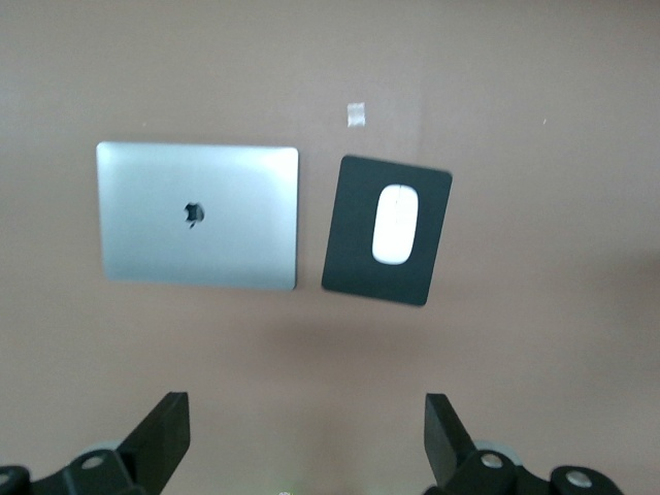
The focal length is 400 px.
Q: Measured lengthwise in real life, which is shorter, the white mouse located at x=395, y=226 or the silver laptop located at x=196, y=213?
A: The white mouse
Q: From the camera's view, to reach the silver laptop located at x=196, y=213, which way must the white mouse located at x=395, y=226 travel horizontally?
A: Left
